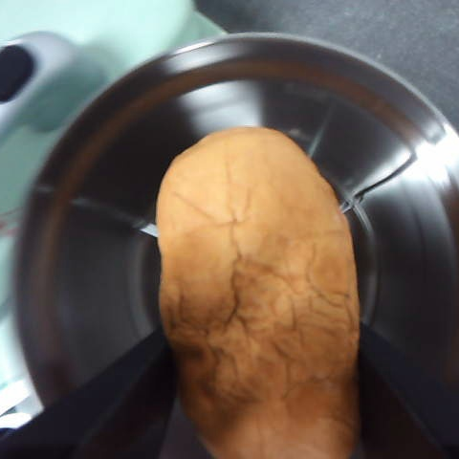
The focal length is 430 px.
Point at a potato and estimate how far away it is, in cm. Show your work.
Position in the image: (259, 300)
Endpoints: (159, 297), (355, 290)
Apparent span = sqrt((355 - 159)^2 + (297 - 290)^2) = 196 px
True span ≈ 4.7 cm
Depth = focal length * true span / apparent span = 430 * 4.7 / 196 = 10.3 cm
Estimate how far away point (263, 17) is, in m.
0.293
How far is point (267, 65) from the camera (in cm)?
14.2
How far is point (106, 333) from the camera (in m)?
0.160
